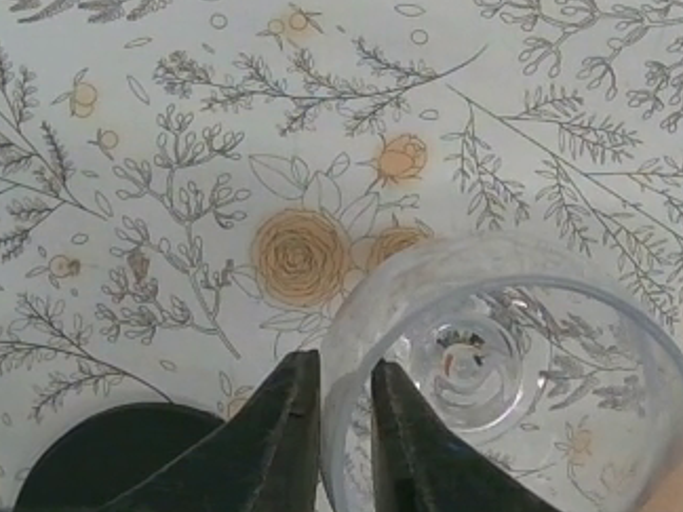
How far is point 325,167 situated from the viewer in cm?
32.7

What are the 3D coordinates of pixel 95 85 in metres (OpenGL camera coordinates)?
(-0.098, 0.068, -0.332)

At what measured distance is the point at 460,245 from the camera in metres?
0.325

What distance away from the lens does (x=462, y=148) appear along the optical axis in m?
0.324

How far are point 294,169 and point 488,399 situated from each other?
0.389 ft

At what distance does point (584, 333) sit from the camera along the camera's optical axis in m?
0.323

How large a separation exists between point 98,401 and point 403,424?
253 millimetres

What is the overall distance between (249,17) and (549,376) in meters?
0.184

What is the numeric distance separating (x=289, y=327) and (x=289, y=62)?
0.343 ft

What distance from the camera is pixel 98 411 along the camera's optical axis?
13.17 inches

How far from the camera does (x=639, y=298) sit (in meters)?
0.321

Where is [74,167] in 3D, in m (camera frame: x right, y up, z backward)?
(-0.107, 0.035, -0.333)

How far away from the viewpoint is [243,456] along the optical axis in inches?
3.75

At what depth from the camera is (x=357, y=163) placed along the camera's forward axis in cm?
32.7

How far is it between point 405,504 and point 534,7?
10.81 inches

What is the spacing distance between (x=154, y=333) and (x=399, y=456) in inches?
9.79

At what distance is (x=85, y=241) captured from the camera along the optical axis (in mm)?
334

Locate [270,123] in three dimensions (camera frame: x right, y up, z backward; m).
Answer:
(-0.028, 0.052, -0.328)
